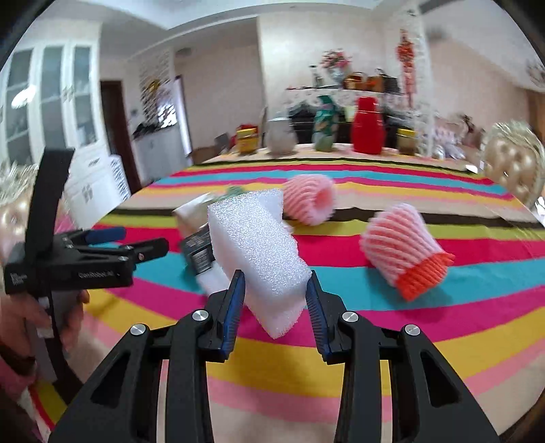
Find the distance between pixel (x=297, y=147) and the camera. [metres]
It's roughly 0.911 metres from the lens.
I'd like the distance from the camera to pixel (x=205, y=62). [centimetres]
It's about 307.8 centimetres away.
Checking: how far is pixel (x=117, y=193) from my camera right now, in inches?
The depth is 68.0 inches.
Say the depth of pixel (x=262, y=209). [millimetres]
143 millimetres, roughly.
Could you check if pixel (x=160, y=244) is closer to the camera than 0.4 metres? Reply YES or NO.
YES
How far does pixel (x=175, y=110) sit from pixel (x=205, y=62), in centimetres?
~134.8 centimetres
